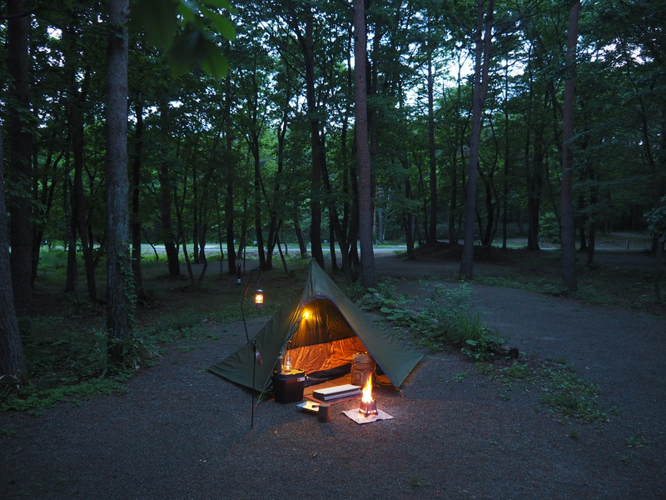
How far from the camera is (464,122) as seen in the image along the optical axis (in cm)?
2397

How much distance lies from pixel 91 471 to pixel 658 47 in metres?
13.9

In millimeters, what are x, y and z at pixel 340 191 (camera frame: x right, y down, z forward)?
(291, -2410, 17594)

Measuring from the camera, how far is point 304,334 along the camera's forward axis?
7.55 m

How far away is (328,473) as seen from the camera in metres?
4.01

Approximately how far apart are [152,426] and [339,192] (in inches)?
512

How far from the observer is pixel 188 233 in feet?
58.6

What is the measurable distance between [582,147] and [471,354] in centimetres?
1491

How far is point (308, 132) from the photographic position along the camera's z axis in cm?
1875

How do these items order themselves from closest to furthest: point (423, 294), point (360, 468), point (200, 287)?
point (360, 468)
point (423, 294)
point (200, 287)

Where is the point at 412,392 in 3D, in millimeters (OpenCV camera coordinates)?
(1137, 2030, 6129)

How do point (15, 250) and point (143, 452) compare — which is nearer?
point (143, 452)

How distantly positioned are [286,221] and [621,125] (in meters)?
12.8

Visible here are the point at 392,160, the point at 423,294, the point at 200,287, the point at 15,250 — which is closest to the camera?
the point at 15,250

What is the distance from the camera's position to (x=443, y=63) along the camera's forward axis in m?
24.8

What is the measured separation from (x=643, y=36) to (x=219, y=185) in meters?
13.2

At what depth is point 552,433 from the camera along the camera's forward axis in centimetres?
481

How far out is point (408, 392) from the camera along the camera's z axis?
6.11 meters

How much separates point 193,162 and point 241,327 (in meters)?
7.02

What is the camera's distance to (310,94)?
16938mm

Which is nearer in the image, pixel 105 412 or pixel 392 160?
pixel 105 412

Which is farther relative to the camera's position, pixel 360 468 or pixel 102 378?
pixel 102 378

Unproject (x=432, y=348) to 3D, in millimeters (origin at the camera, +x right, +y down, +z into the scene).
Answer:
(1800, 1785, 7754)
